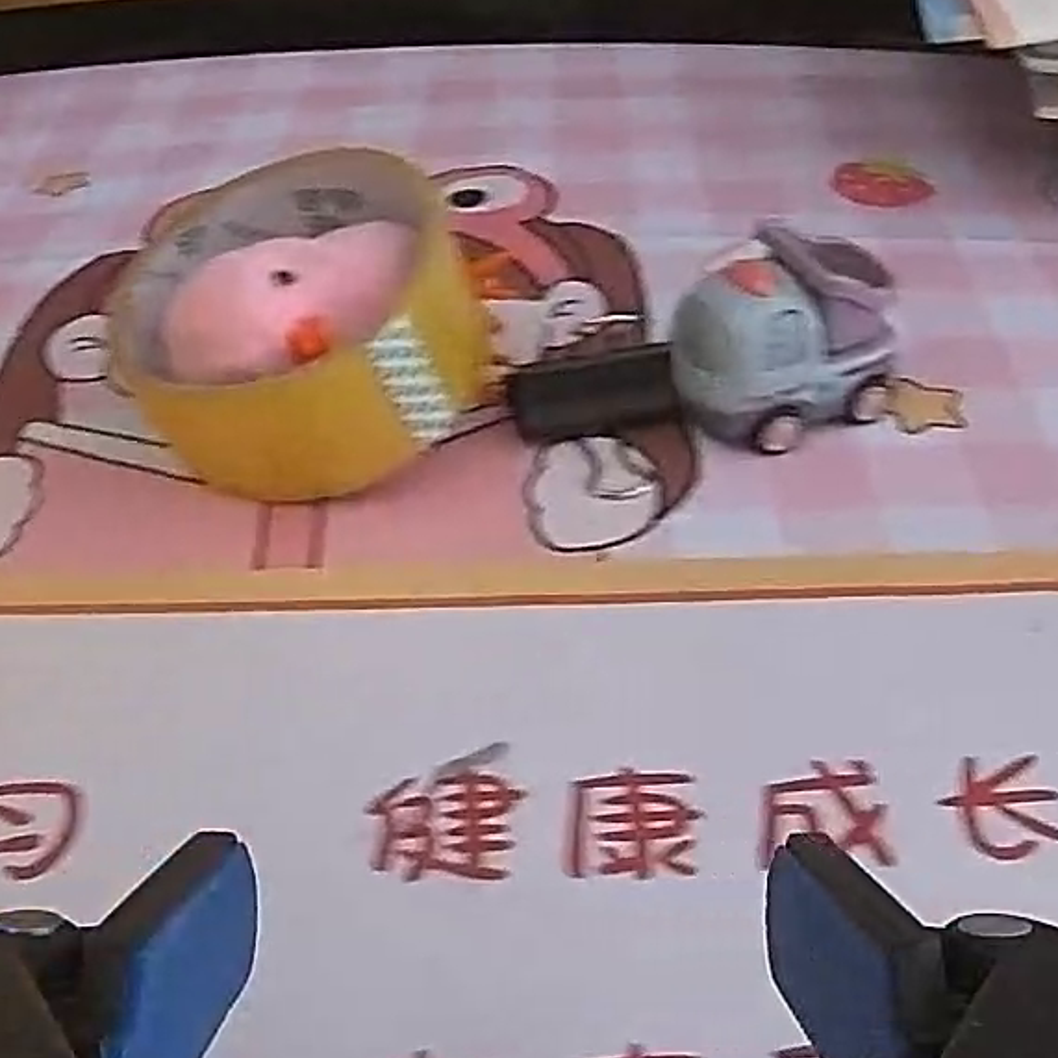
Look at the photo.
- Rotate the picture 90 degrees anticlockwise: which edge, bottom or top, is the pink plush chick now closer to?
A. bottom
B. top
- A. bottom
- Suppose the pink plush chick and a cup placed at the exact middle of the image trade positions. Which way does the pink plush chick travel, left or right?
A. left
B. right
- B. right
